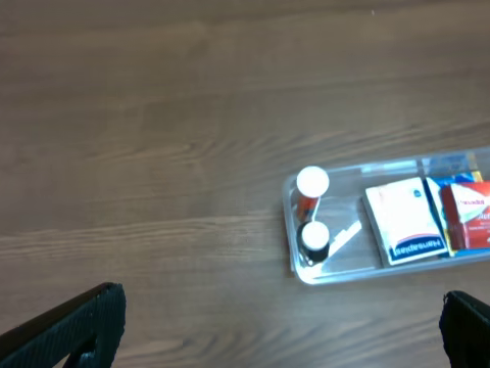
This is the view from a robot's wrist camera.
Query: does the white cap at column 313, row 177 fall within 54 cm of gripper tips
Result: Yes
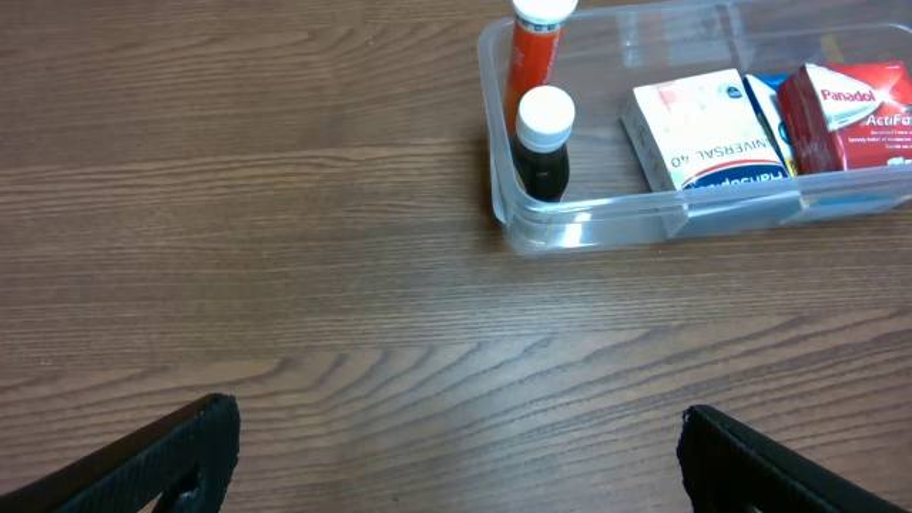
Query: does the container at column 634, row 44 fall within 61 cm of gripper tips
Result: Yes
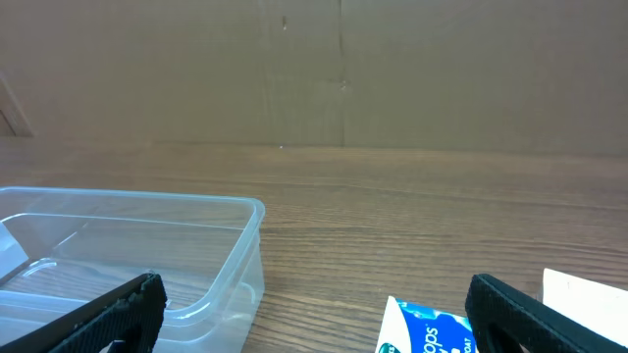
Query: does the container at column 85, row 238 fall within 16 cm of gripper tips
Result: No
